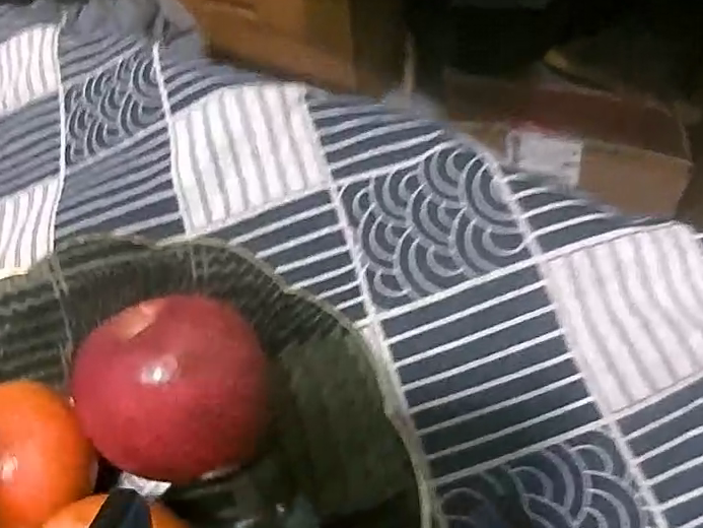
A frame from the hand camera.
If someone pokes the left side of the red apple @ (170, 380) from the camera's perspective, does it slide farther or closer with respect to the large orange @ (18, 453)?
farther
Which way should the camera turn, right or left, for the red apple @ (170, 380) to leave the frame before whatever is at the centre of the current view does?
right
